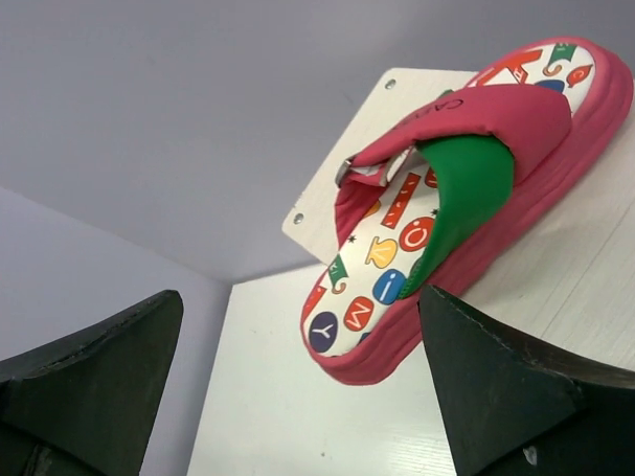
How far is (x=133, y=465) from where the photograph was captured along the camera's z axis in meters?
0.11

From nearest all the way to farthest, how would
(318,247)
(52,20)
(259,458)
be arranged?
1. (318,247)
2. (52,20)
3. (259,458)

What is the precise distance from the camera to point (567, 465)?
0.214ft

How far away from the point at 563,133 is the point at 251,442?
2.521 ft

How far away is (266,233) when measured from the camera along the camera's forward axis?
788mm

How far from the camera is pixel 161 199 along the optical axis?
723 millimetres

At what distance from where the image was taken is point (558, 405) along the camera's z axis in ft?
0.21

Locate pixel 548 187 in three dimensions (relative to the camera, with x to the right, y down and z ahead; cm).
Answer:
(12.4, -2.7, 22.1)

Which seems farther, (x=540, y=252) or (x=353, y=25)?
(x=353, y=25)

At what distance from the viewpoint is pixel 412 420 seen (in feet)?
1.96

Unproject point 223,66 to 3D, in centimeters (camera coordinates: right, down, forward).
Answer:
(-10.4, -19.0, 45.6)

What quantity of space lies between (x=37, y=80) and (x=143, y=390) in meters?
0.55

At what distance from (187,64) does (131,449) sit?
0.44 meters

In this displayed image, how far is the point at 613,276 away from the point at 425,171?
118mm

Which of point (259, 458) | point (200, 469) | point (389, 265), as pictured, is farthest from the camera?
point (200, 469)

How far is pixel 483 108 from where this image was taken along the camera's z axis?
0.20 metres

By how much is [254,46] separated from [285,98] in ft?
0.24

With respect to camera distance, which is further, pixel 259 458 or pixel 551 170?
pixel 259 458

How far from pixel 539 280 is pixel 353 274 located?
106mm

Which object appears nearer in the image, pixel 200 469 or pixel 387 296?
pixel 387 296

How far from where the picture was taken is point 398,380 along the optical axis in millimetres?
641

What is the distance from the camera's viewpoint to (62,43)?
1.487 ft

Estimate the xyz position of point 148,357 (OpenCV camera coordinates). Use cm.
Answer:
(-4.8, 3.4, 11.6)
